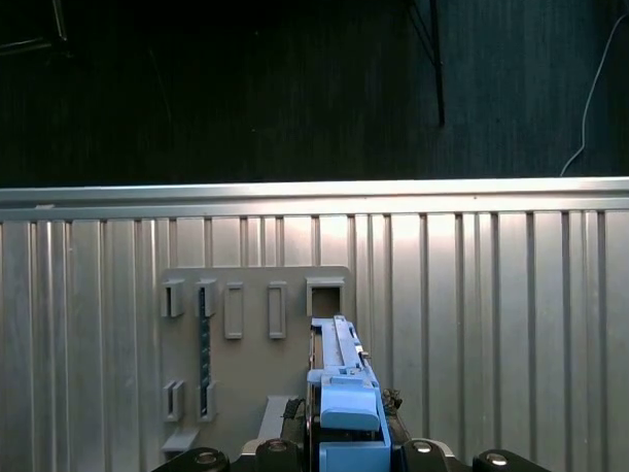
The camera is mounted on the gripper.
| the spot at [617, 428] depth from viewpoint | 0.44 m |
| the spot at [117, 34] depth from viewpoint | 1.28 m |
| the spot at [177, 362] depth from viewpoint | 0.44 m |
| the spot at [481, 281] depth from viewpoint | 0.45 m |
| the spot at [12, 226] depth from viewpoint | 0.45 m |
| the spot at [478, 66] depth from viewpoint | 1.25 m |
